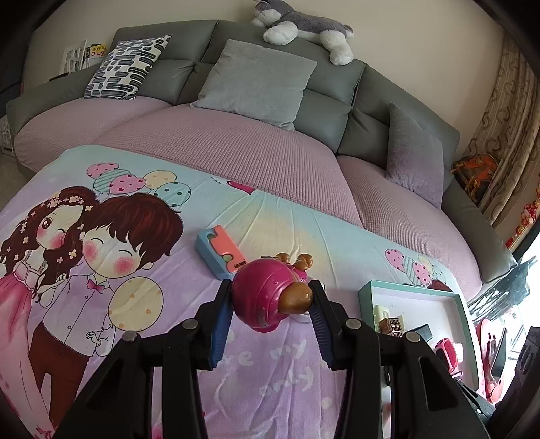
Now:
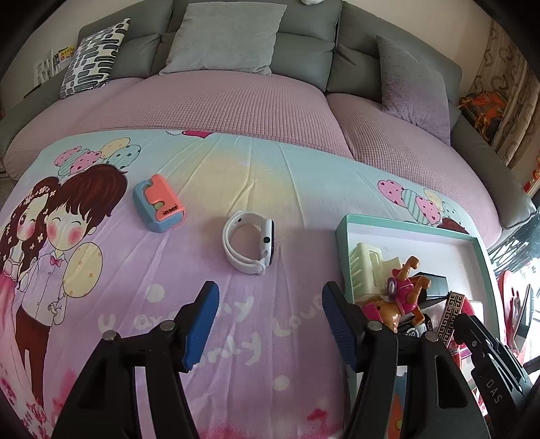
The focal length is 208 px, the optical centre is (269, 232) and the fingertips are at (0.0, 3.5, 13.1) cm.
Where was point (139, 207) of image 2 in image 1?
[205, 254]
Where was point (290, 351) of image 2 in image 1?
[332, 379]
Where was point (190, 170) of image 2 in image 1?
[245, 226]
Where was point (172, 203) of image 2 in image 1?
[240, 258]
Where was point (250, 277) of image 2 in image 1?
[303, 325]
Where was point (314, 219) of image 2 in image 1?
[344, 281]
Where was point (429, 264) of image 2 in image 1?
[422, 318]
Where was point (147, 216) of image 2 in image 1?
[217, 266]
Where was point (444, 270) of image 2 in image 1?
[432, 322]
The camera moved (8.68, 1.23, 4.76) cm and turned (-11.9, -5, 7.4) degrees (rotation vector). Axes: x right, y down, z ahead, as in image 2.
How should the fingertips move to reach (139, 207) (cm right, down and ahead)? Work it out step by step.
In image 1: (205, 254)
Lens distortion: too large to triangulate
Estimated depth ≈ 19.0 cm
Right of the camera ≈ -13.9 cm
Down from the camera ≈ -2.7 cm
Offset = (right, down, depth) - fingertips = (-13.9, -2.7, 19.0) - (0.0, 3.5, 13.1) = (-13.9, -6.2, 5.9) cm
Would closing now pinch that exact spot? no
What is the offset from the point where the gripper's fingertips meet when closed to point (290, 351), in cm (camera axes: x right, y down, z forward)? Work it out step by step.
In image 1: (332, 379)
Lens distortion: too large to triangulate
Estimated depth ≈ 15.3 cm
Right of the camera ≈ 1.8 cm
Down from the camera ≈ 9.9 cm
Offset = (right, down, depth) - fingertips = (1.8, 9.9, 15.3) - (0.0, 3.5, 13.1) = (1.8, 6.4, 2.2) cm
Would closing now pinch that exact spot? no
